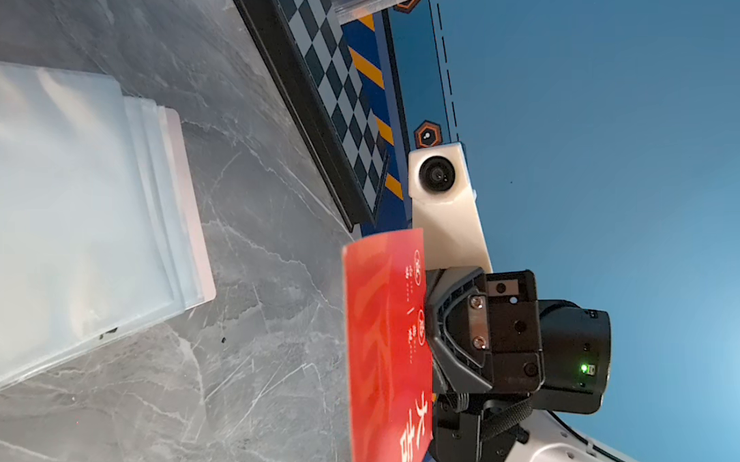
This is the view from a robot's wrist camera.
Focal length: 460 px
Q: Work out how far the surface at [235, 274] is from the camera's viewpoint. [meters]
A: Estimated at 0.403 m.
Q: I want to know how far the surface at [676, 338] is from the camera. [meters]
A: Estimated at 0.624 m.
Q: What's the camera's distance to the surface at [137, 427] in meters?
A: Close to 0.289 m.
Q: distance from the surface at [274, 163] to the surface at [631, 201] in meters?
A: About 0.475 m apart.
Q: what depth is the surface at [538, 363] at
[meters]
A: Roughly 0.253 m.
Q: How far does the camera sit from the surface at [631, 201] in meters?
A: 0.629 m or so.
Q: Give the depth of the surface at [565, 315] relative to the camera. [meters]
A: I'd estimate 0.334 m.
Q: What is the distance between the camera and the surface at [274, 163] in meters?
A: It's 0.490 m away.
